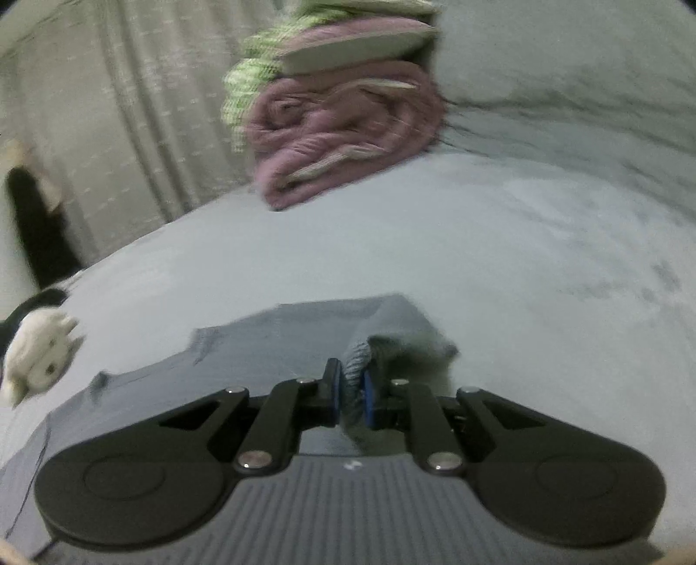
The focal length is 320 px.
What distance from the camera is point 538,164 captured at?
0.429 meters

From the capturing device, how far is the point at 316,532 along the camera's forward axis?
0.039 meters

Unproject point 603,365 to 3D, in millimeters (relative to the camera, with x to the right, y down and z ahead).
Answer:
(162, 50, 156)

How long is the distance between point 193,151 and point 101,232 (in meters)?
0.924

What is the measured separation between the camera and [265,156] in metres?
0.719

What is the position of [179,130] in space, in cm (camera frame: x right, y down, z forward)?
(-115.7, -105.9, 176.0)

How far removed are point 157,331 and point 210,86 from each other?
2.049 m

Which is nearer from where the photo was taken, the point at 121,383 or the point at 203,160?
the point at 121,383

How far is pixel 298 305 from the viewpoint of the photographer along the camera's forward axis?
303 mm

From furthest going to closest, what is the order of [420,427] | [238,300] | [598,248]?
[238,300]
[598,248]
[420,427]

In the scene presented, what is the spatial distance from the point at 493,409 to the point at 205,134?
2.308 m

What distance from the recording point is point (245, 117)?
2.175 ft

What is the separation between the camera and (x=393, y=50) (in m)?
0.632

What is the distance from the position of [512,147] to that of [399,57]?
1.339 ft

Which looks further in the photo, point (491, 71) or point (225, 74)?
point (225, 74)

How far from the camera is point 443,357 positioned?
0.647 feet

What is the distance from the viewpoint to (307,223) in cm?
55.0

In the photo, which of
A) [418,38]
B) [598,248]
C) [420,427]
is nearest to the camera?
[420,427]

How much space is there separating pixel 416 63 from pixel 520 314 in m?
0.776

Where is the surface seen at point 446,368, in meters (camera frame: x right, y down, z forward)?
(0.060, 0.051, 0.192)

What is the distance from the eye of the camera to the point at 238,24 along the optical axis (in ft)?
5.058

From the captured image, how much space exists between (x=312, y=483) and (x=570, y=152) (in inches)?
21.19

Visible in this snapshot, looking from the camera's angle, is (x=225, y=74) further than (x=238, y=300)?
Yes
